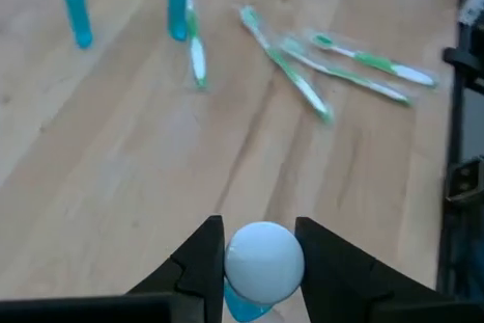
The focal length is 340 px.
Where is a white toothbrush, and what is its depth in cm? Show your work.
Location: (292, 47)
Endpoints: (281, 42), (408, 105)
Apparent size = √((408 − 281)² + (105 − 42)²) = 142 px
Actual size ≈ 18.0 cm
Distance = focal length × actual size ÷ apparent size = 340 × 18.0 ÷ 142 = 43.1 cm
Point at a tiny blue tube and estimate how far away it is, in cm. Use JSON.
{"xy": [80, 32], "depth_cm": 36.4}
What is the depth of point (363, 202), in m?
0.360
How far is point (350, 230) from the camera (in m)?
0.343
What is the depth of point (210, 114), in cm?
37.1
